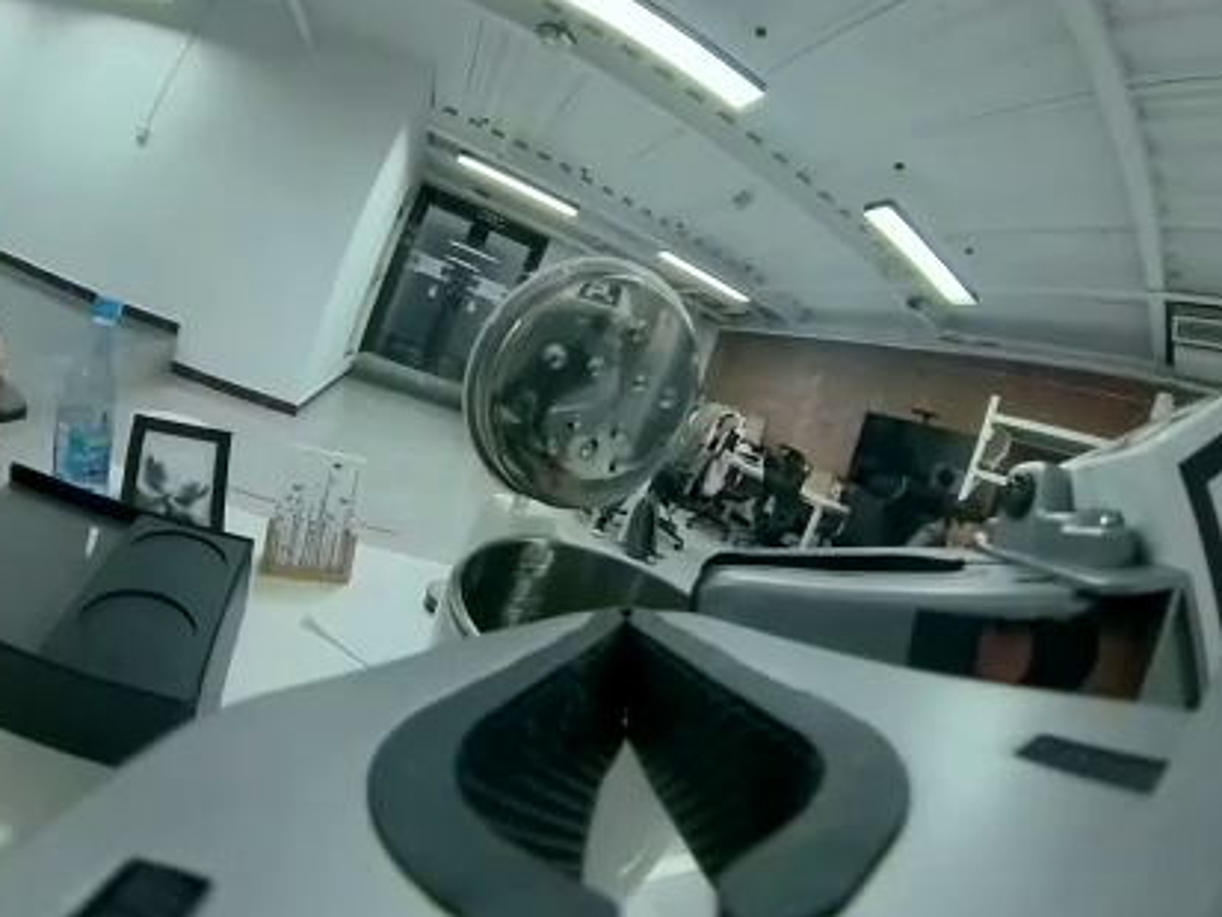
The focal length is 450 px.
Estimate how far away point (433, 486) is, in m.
2.845
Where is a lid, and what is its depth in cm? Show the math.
Position in the image: (584, 365)
Edges: (581, 261), (581, 507)
Size in the image = 507 − 261 = 246 px
Real size ≈ 12.1 cm
Depth = focal length × real size / size in the image = 450 × 12.1 / 246 = 22.1 cm
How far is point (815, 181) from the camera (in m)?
2.751
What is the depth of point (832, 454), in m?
4.181
